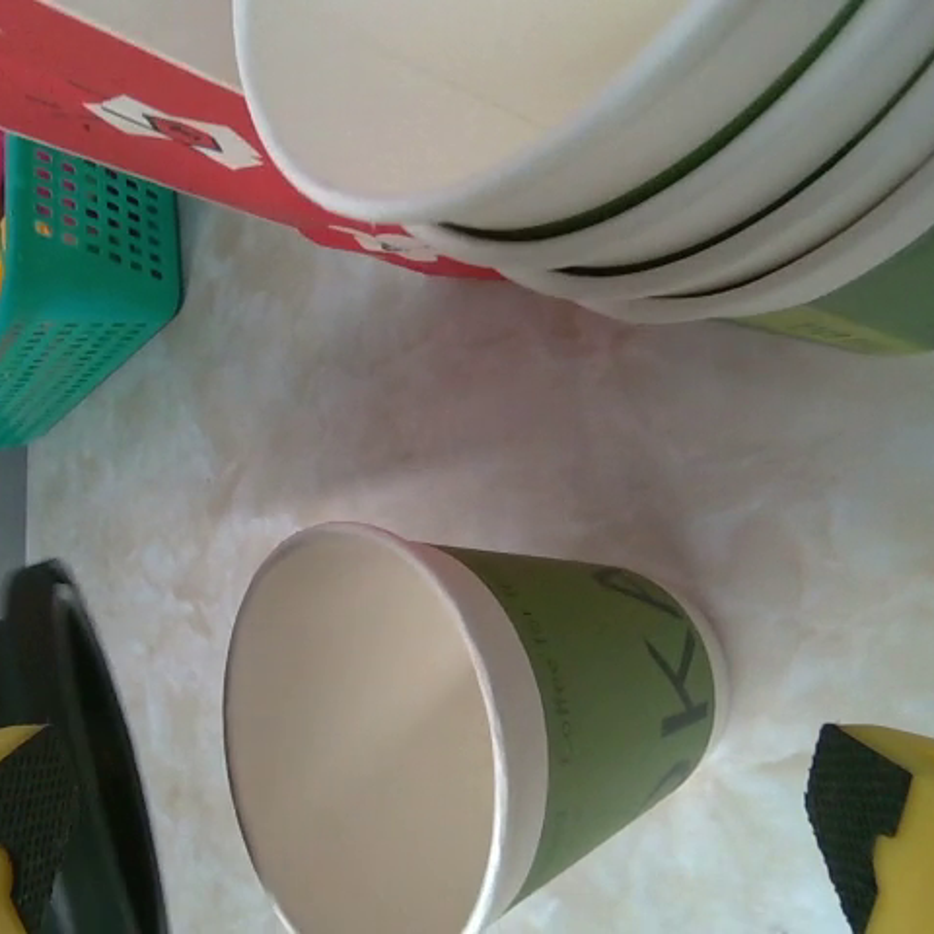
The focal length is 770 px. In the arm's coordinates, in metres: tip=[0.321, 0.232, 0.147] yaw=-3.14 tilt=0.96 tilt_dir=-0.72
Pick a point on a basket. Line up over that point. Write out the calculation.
Basket: pixel (94, 273)
Where the gripper would land: (847, 665)
Error right in the picture ≈ -0.337 m
Error up in the picture ≈ 0.181 m
Picture right, in the arm's axes = (cos(yaw), sin(yaw)) = (cos(-3.14), sin(-3.14)) = (-1.000, -0.002)
Picture up, in the arm's axes = (-sin(yaw), cos(yaw)) = (0.002, -1.000)
Move = error right · picture right + error up · picture up = -0.337 · (-1.000, -0.002) + 0.181 · (0.002, -1.000) = (0.337, -0.180) m
Goal = tip + move = (0.321, 0.232) + (0.337, -0.180) = (0.658, 0.052) m
Length of the move = √(0.337² + (-0.180)²) = 0.382 m
Already lined up (within 0.02 m)? 0.382 ≥ 0.02, so no
